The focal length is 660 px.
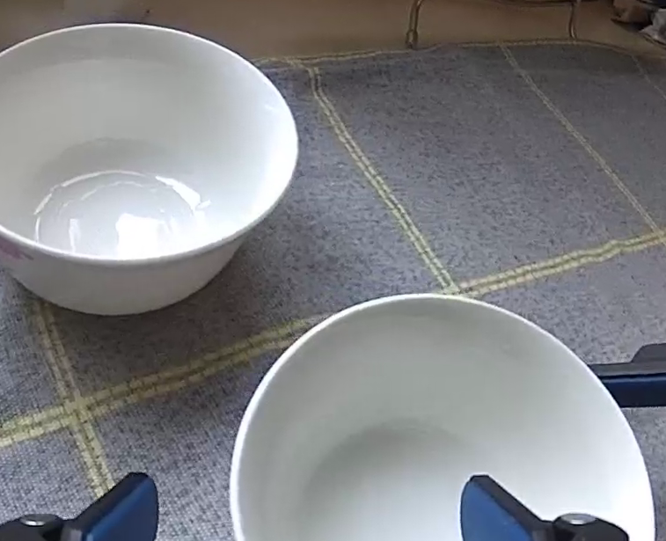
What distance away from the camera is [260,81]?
0.219 metres

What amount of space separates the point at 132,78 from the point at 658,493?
0.838 feet

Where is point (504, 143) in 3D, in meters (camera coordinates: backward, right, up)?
(-0.334, 0.090, 0.067)

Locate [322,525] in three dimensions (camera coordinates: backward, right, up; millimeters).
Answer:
(-163, -3, -66)

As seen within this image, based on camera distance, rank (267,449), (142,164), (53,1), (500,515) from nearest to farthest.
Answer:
(500,515)
(267,449)
(142,164)
(53,1)

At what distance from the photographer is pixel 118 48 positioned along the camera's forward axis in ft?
0.728

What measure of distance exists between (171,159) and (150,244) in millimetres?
37

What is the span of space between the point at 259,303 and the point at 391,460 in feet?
0.242

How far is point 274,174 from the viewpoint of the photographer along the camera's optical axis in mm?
201

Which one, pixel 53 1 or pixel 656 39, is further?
pixel 656 39

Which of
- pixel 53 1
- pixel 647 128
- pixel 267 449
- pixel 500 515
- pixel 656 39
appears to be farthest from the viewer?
pixel 656 39

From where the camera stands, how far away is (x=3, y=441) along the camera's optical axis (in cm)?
17.0

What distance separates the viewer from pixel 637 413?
24.6 centimetres

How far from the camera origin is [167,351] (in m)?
0.205

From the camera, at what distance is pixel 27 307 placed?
198mm

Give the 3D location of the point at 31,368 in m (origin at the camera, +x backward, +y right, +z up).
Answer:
(-0.187, -0.094, -0.029)

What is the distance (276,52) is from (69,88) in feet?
0.460

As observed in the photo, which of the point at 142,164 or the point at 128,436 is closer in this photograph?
the point at 128,436

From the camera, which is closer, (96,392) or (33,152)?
(96,392)

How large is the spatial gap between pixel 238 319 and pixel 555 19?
1.274 ft

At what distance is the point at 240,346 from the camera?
212 mm

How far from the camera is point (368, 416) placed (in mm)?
178

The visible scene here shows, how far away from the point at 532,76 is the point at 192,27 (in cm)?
21.1
